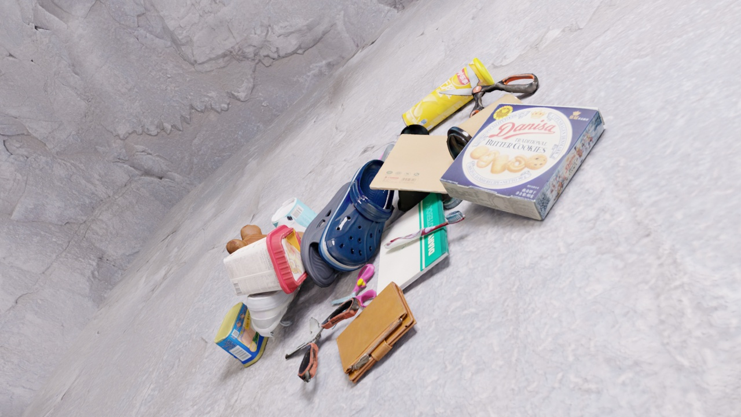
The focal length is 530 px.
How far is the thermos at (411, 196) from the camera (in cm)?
109.0
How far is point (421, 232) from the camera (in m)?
0.87
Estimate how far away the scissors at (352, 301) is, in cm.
92.5
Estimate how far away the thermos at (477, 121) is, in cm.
94.1
